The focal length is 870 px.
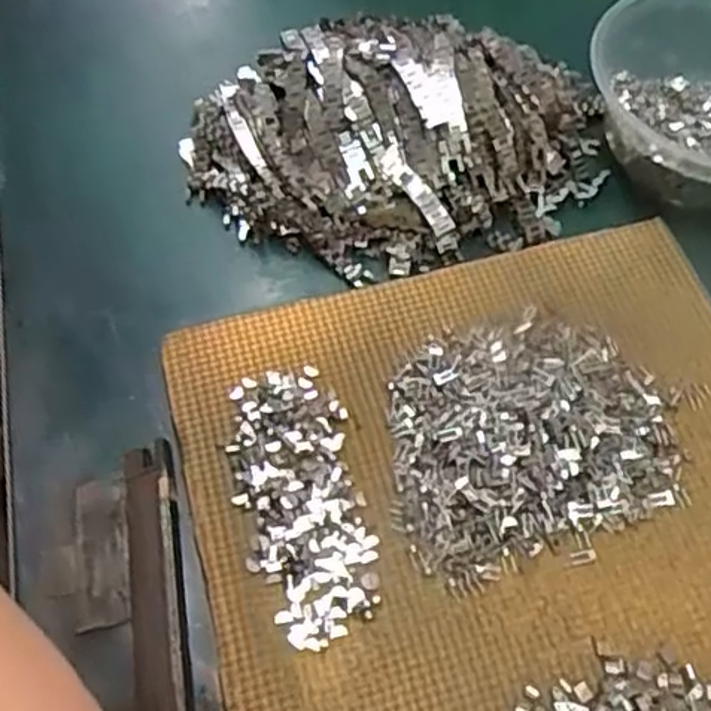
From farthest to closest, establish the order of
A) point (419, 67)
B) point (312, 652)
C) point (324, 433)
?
point (419, 67) → point (324, 433) → point (312, 652)

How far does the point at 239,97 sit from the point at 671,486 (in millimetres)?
294

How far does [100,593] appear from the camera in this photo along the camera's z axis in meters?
0.358

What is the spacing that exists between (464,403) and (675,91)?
24.2 centimetres

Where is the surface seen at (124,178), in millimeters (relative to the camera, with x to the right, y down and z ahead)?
(-124, -96, 469)

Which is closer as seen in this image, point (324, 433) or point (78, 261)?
point (324, 433)

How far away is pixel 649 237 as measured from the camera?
0.447 m

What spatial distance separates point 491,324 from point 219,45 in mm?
249

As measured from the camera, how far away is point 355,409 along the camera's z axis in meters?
0.394

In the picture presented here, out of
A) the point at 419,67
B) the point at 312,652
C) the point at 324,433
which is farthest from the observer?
the point at 419,67

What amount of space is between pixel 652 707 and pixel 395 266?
0.737 feet

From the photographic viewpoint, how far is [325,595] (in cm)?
35.3

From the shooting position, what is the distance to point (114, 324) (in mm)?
429

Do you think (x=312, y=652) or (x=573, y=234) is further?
(x=573, y=234)

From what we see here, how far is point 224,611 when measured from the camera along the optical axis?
13.88 inches

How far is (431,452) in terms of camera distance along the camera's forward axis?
1.235 ft

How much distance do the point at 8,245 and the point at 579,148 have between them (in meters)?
0.308

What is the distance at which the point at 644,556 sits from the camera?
14.37 inches

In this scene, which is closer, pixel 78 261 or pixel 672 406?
pixel 672 406

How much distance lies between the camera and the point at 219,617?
0.352 metres

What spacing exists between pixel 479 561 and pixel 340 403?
9.1 cm

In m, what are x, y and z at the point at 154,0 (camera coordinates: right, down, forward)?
(-0.126, -0.222, 0.538)

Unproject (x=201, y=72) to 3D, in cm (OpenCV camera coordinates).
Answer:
(-9.0, -16.6, 50.4)
